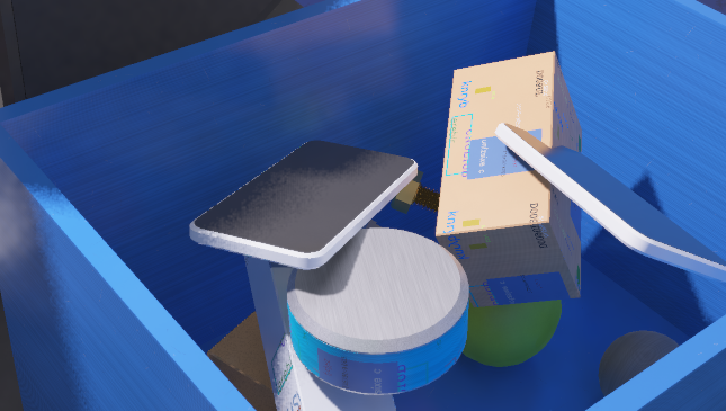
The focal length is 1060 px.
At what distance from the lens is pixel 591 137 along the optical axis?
0.727m

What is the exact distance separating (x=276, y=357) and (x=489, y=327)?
0.166m

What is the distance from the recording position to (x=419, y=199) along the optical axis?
673 millimetres

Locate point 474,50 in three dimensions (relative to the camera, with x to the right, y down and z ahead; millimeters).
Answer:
(74, -103, 704)

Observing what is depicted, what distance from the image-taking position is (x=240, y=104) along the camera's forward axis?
58.9 cm

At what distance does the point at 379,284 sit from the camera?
49.2 centimetres

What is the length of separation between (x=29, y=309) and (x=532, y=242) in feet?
0.862

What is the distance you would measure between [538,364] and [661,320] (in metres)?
0.102

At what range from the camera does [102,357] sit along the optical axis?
0.457m

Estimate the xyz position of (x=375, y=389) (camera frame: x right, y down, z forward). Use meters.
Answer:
(0.005, 0.082, 0.477)

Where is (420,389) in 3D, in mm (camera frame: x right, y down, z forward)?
(36, 115, 670)

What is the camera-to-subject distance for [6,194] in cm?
48.5

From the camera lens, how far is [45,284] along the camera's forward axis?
48.7 centimetres

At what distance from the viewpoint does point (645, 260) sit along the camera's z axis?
73.0 cm

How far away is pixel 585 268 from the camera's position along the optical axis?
0.770 m
